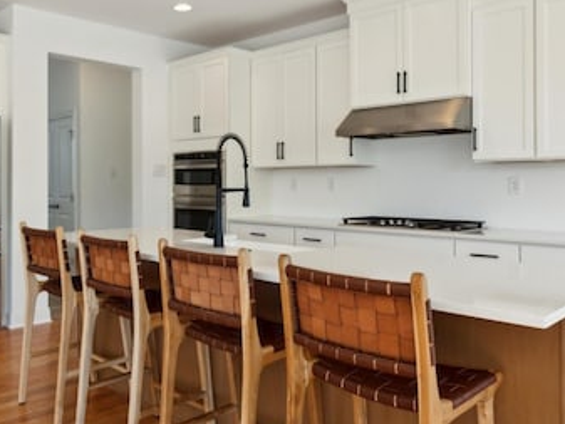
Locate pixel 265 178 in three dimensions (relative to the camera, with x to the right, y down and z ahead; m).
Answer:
(-0.18, -0.32, 5.45)

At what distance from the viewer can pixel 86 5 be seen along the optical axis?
433cm

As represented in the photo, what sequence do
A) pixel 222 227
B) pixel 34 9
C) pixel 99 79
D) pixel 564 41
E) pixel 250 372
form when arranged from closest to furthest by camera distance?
pixel 250 372
pixel 222 227
pixel 564 41
pixel 34 9
pixel 99 79

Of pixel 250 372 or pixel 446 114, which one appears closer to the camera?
pixel 250 372

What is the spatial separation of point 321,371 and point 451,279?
1.72ft

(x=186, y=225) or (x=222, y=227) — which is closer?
(x=222, y=227)

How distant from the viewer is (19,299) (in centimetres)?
438

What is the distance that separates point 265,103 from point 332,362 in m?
3.74

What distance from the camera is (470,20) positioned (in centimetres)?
382

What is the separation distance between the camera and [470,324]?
1843 mm

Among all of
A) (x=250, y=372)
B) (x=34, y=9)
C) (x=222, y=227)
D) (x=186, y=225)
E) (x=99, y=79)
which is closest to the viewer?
(x=250, y=372)

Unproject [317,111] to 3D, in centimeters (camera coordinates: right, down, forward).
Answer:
(27, -83, 478)

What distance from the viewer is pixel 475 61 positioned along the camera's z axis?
3842mm

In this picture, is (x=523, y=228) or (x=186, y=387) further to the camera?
(x=523, y=228)

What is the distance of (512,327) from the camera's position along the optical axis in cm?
179

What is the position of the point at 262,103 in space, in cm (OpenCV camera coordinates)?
(-19, -99, 517)

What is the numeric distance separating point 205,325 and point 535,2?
2.86 m

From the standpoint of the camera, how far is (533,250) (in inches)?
137

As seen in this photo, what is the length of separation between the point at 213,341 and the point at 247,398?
24 centimetres

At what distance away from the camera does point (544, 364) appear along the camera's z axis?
176 centimetres

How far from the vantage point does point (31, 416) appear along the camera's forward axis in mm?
2759

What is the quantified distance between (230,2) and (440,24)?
1.59 metres

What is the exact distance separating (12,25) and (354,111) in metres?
2.79
